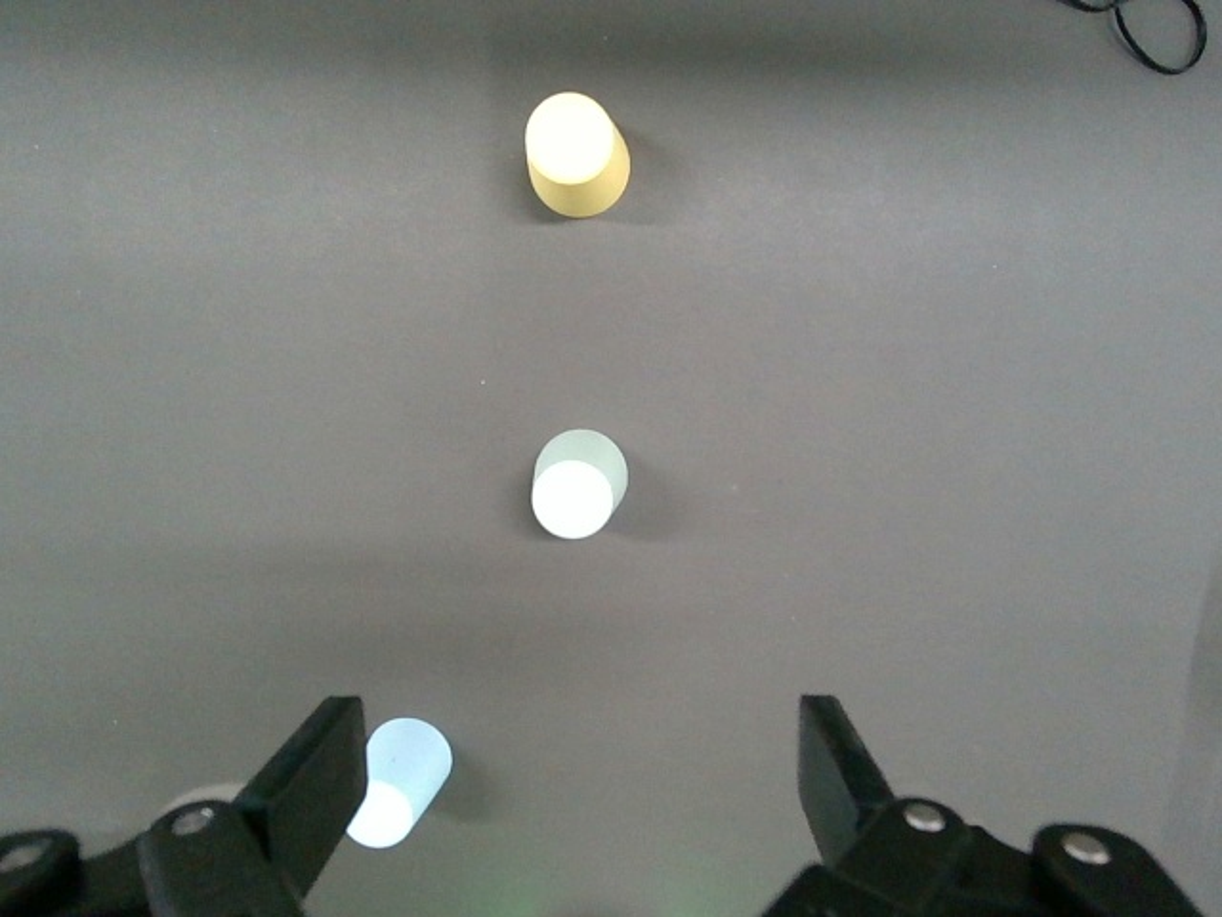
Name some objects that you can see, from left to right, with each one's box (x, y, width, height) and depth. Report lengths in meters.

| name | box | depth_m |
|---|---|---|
| light blue cylinder | [348, 718, 105, 130] | 0.591 |
| yellow cylinder | [525, 92, 105, 126] | 0.469 |
| light blue cylinder | [531, 430, 97, 111] | 0.506 |

